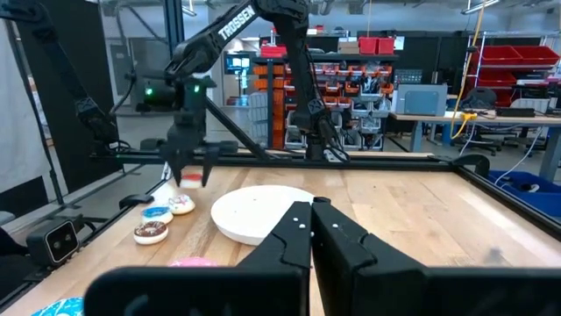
Q: How much farther forward along the approach axis is the pink donut located at column 195, row 260 than the fingertips?
A: 19.0 cm.
Q: In which lateral direction, left or right, does the pink donut located at column 195, row 260 sit relative to the gripper?
A: Left.
